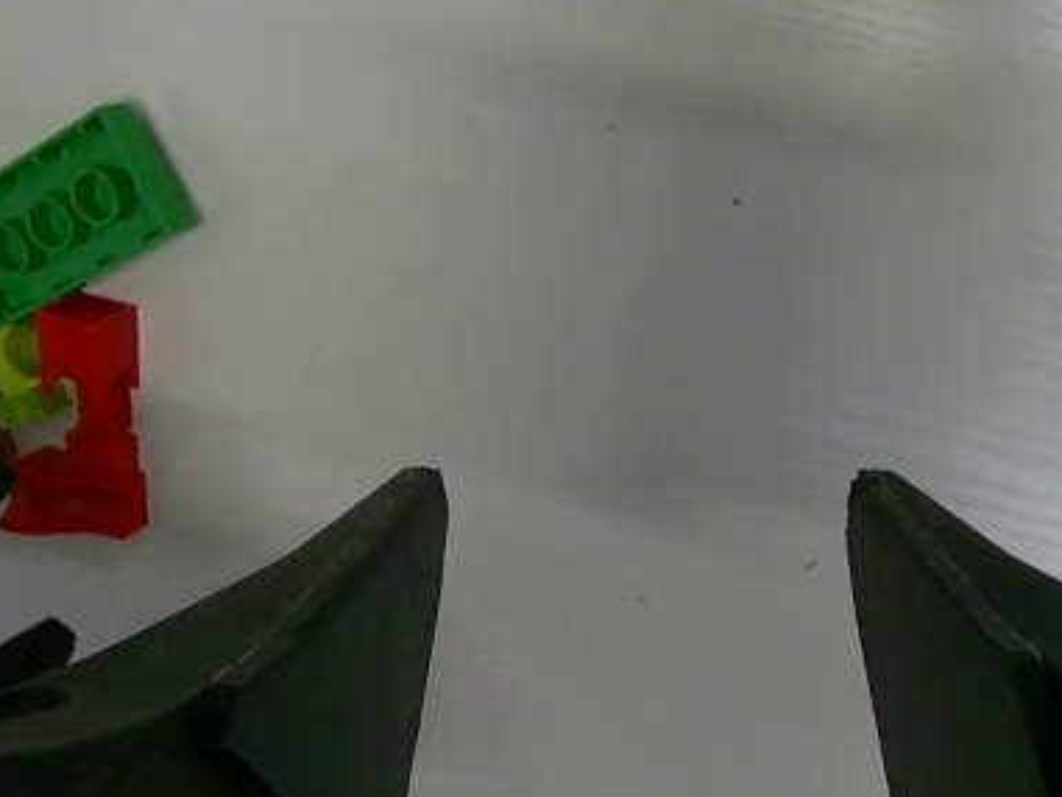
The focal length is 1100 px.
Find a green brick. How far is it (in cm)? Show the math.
Position in the image: (76, 207)
Edges: (29, 154), (96, 277)
Size in the image = √((96 − 29)² + (277 − 154)²) = 140 px
True size ≈ 3.1 cm
Depth = focal length × true size ÷ size in the image = 1100 × 3.1 ÷ 140 = 24.4 cm
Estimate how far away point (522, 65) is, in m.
0.222
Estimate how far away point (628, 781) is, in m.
0.271
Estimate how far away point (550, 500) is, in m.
0.252
